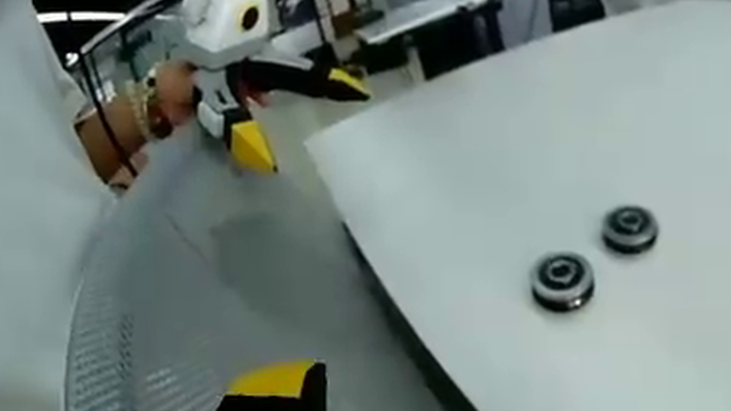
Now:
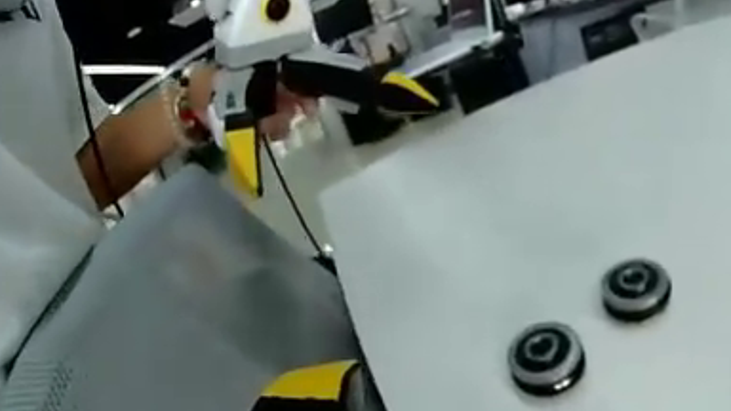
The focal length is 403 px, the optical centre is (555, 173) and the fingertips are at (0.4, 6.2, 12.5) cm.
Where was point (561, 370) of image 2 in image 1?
[576, 290]
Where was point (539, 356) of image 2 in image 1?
[559, 278]
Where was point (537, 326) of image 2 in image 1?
[555, 254]
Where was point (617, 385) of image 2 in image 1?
[622, 304]
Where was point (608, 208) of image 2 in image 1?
[598, 163]
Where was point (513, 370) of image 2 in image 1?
[534, 289]
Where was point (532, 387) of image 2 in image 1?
[551, 303]
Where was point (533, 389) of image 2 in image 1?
[553, 305]
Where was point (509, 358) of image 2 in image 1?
[530, 280]
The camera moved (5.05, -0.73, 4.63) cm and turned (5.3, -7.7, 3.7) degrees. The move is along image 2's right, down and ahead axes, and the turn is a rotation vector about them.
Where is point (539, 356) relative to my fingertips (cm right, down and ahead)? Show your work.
Match in image 1: (559, 278)
Lens distortion: small
With the camera's turn undone = (559, 278) rotated by (-5.3, 7.7, -3.7) degrees = (623, 318)
Disparity in x = 623 - 539 = 84 px
Pixels from centre = 623 - 555 = 68 px
Depth = (focal length * move right - pixels from centre * move ahead) / disparity = (403 * 5.05 - 68 * 4.63) / 84 = (2035.15 - 314.84) / 84 = 1720.31 / 84 = 20.5 cm
Right of the camera ≈ -0.8 cm
Down from the camera ≈ 10.1 cm
Offset = (right, down, depth) - fingertips = (-0.8, 10.1, 20.5) - (0.4, 6.2, 12.5) = (-1.2, 3.9, 8.0) cm
If I closed now, would that point be between the fingertips? no
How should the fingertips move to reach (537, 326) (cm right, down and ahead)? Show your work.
Match in image 1: (555, 254)
Lens distortion: small
With the camera's turn undone = (555, 254) rotated by (-5.3, 7.7, -3.7) degrees = (617, 293)
Disparity in x = 617 - 537 = 80 px
Pixels from centre = 617 - 555 = 62 px
Depth = (focal length * move right - pixels from centre * move ahead) / disparity = (403 * 5.05 - 62 * 4.63) / 80 = (2035.15 - 287.06) / 80 = 1748.09 / 80 = 21.9 cm
Right of the camera ≈ -1.0 cm
Down from the camera ≈ 8.8 cm
Offset = (right, down, depth) - fingertips = (-1.0, 8.8, 21.9) - (0.4, 6.2, 12.5) = (-1.4, 2.6, 9.4) cm
If I closed now, would that point be between the fingertips? no
